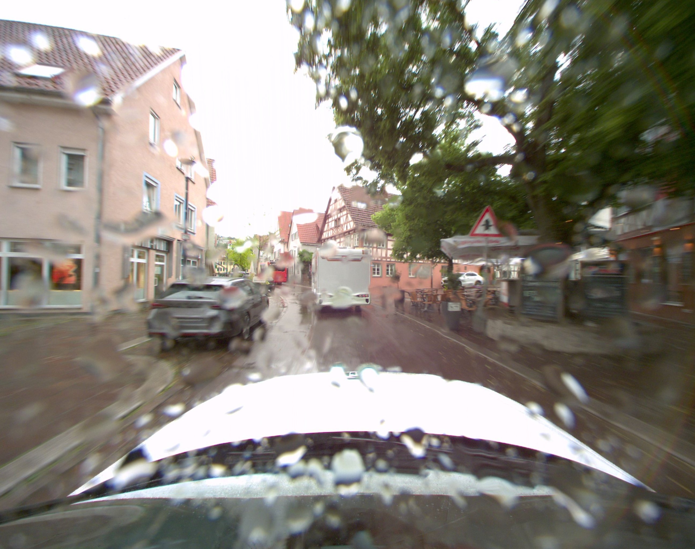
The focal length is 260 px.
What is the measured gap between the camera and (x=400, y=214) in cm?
1411

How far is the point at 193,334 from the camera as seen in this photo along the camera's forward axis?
16.3ft

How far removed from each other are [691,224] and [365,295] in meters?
10.0

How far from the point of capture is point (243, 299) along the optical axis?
228 inches

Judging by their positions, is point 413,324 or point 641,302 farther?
point 641,302

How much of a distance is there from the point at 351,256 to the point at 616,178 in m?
7.69

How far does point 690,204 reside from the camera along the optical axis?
765 centimetres

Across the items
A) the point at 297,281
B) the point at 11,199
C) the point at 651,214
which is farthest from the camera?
the point at 297,281

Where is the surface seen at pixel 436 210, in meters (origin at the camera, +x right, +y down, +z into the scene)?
(3.30, -2.45, 10.27)

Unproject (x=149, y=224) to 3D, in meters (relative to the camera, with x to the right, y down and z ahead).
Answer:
(-8.05, -1.90, 10.31)

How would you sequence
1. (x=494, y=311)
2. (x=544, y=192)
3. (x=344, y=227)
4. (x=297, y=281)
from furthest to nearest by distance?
(x=297, y=281) > (x=344, y=227) > (x=494, y=311) > (x=544, y=192)

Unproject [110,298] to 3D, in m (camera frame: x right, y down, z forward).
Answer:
(-7.68, 0.80, 8.27)

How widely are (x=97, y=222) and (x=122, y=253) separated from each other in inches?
47.1

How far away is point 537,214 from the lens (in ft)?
21.0

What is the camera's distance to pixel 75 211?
792 cm

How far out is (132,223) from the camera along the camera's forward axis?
9.26m

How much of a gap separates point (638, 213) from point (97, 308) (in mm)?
19091

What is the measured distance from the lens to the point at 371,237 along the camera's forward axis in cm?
2351

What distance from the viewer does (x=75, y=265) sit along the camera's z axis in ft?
27.9

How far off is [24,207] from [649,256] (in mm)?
20432

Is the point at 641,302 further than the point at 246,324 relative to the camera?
Yes

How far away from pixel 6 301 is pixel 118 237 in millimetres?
3305
